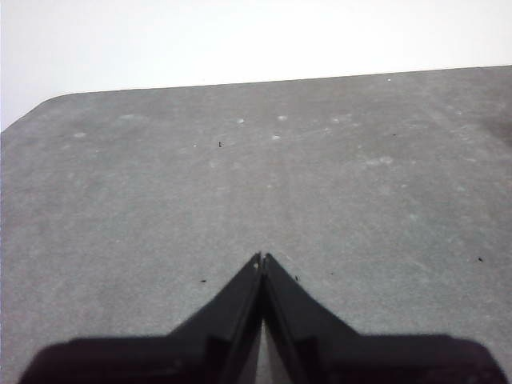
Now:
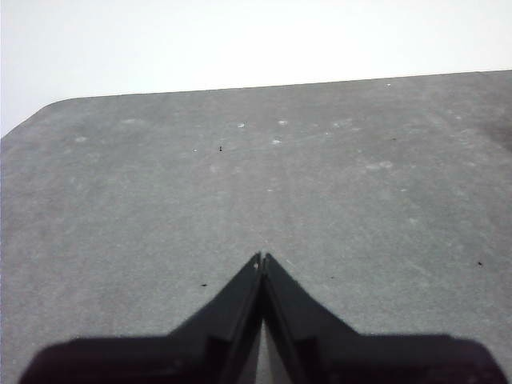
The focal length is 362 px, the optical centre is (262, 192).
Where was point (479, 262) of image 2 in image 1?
[479, 258]
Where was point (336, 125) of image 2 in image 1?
[336, 120]
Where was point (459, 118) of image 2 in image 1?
[459, 114]
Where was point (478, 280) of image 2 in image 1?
[478, 276]
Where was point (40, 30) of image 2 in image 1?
[38, 24]
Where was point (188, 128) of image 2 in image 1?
[187, 123]
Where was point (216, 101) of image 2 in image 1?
[215, 96]
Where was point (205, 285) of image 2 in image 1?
[204, 281]
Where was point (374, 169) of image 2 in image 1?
[374, 164]
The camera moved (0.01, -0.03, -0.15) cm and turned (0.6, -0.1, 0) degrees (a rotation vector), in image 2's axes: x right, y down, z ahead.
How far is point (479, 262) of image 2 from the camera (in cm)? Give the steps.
Match in image 1: (479, 258)
Lens distortion: small
With the camera's turn undone = (479, 258) rotated by (-0.6, 0.1, 0) degrees = (480, 262)
Parallax in x = 480 − 479 = 1 px, too small to triangulate
Depth by eye ≈ 28.2 cm
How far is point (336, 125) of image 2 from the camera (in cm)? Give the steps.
Match in image 1: (336, 120)
Lens distortion: small
With the camera's turn undone = (336, 120) rotated by (-0.6, 0.1, 0) degrees = (337, 124)
Parallax in x = 337 − 336 = 1 px, too small to triangulate
Depth by eye ≈ 52.7 cm
